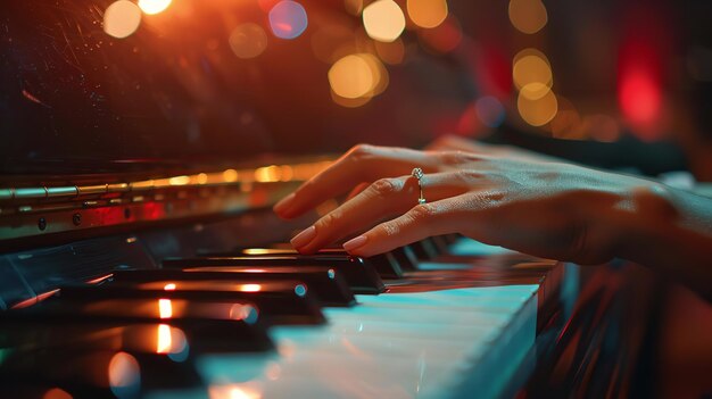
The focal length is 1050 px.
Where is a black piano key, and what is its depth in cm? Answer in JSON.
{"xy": [210, 298], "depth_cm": 36.2}
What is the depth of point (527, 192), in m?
0.45
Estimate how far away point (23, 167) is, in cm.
40.2
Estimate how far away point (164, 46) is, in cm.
51.4
